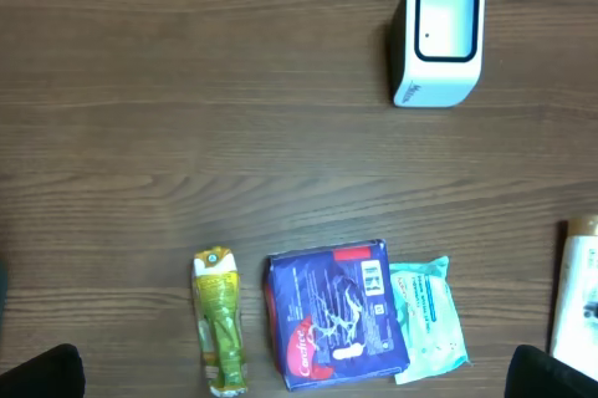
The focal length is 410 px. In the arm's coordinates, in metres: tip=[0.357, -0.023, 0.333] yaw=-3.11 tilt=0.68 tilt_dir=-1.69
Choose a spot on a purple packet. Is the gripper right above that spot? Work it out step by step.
Purple packet: at (337, 333)
Going straight down, the gripper lands at: (248, 326)
Gap right in the picture ≈ 0.081 m
Gap up in the picture ≈ -0.006 m
Picture right, in the arm's axes = (cos(yaw), sin(yaw)) = (cos(-3.11), sin(-3.11)) = (-1.000, -0.032)
Picture up, in the arm's axes = (-sin(yaw), cos(yaw)) = (0.032, -1.000)
Move = gap right × picture right + gap up × picture up = 0.081 × (-1.000, -0.032) + (-0.006) × (0.032, -1.000) = (-0.081, 0.003) m
Target = tip + move = (0.357, -0.023) + (-0.081, 0.003) = (0.276, -0.020) m
Length of the move = √((-0.081)² + 0.003²) = 0.081 m
Lined up (within 0.02 m)? 0.081 ≥ 0.02, so no
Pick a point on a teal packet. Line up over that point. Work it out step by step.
Teal packet: at (428, 317)
Going straight down, the gripper lands at: (248, 326)
Gap right in the picture ≈ 0.183 m
Gap up in the picture ≈ 0.009 m
Picture right, in the arm's axes = (cos(yaw), sin(yaw)) = (cos(-3.11), sin(-3.11)) = (-1.000, -0.032)
Picture up, in the arm's axes = (-sin(yaw), cos(yaw)) = (0.032, -1.000)
Move = gap right × picture right + gap up × picture up = 0.183 × (-1.000, -0.032) + 0.009 × (0.032, -1.000) = (-0.183, -0.015) m
Target = tip + move = (0.357, -0.023) + (-0.183, -0.015) = (0.174, -0.038) m
Length of the move = √((-0.183)² + (-0.015)²) = 0.184 m
Already lined up (within 0.02 m)? 0.184 ≥ 0.02, so no
